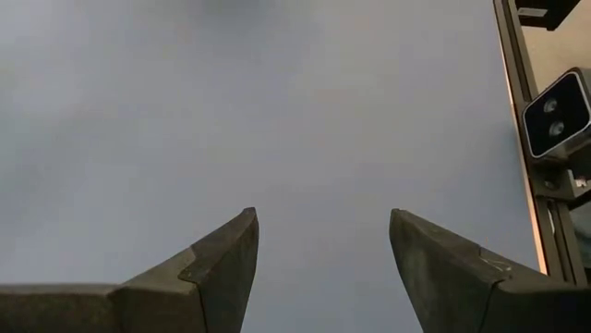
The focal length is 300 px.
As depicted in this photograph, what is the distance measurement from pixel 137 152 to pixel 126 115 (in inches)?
1.49

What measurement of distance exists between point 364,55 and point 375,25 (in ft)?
0.138

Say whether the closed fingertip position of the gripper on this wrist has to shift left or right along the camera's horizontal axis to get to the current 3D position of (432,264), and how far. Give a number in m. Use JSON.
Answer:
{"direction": "right", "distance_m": 0.025}

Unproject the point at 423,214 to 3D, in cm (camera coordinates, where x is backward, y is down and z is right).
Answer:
(-18.9, 2.8, 7.9)

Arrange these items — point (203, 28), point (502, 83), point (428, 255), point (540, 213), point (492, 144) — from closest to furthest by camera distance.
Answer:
1. point (428, 255)
2. point (540, 213)
3. point (492, 144)
4. point (502, 83)
5. point (203, 28)

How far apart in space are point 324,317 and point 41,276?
166 mm

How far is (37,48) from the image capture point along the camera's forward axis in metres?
0.268

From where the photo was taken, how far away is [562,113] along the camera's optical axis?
0.580 ft

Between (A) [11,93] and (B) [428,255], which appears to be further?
(A) [11,93]

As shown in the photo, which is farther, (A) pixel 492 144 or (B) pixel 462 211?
(A) pixel 492 144

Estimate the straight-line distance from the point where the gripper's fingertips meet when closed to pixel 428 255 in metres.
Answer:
0.039

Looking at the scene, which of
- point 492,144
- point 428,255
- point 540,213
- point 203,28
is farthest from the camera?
point 203,28

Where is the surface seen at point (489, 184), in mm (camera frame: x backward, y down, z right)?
(-198, 10, 128)

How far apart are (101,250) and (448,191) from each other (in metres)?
0.222

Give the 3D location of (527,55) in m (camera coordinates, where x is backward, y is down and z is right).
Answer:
(-0.256, -0.098, 0.199)

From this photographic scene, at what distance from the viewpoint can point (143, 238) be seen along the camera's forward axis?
183 mm

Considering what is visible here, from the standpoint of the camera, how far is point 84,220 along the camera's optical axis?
18.9 centimetres

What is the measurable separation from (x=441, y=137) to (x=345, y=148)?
0.234ft

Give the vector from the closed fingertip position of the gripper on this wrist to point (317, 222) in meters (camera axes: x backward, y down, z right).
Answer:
(-0.077, 0.014, 0.002)

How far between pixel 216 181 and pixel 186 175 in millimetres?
22

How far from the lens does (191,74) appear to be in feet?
0.815

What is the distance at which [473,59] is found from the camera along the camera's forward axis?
0.835 feet

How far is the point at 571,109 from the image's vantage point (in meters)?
0.172

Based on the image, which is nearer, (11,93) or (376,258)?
(376,258)

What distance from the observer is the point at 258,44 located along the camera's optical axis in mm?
265

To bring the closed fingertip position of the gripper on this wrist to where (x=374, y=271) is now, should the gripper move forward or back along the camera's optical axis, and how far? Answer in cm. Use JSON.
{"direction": "forward", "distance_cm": 6.3}

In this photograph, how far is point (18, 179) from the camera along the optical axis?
0.204 metres
